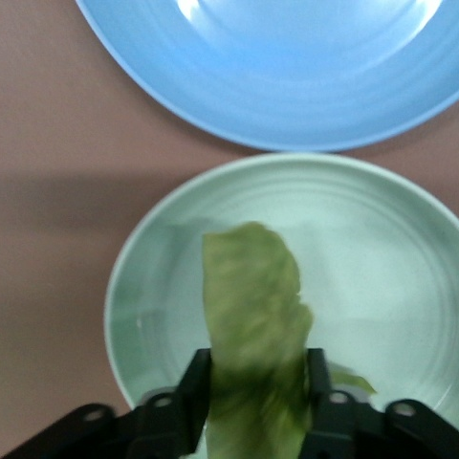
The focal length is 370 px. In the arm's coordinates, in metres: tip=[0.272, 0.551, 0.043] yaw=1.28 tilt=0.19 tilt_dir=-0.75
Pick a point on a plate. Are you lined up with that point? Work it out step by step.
Plate: pixel (400, 291)
Spot straight below the gripper: (259, 365)
Gap right in the image ~ 0.068 m
Gap up in the image ~ 0.019 m
Image right, in the arm's axes = (cos(yaw), sin(yaw)) = (cos(1.28), sin(1.28)) = (0.287, 0.958)
Image up, in the arm's axes = (-sin(yaw), cos(yaw)) = (-0.958, 0.287)
Move = gap right * image right + gap up * image up = 0.068 * (0.287, 0.958) + 0.019 * (-0.958, 0.287) = (0.001, 0.071) m
Target = tip + move = (0.272, 0.551) + (0.001, 0.071) = (0.273, 0.622) m
Distance to move = sqrt(0.001**2 + 0.071**2) = 0.071 m
Lined up (within 0.02 m)? 0.071 >= 0.02, so no
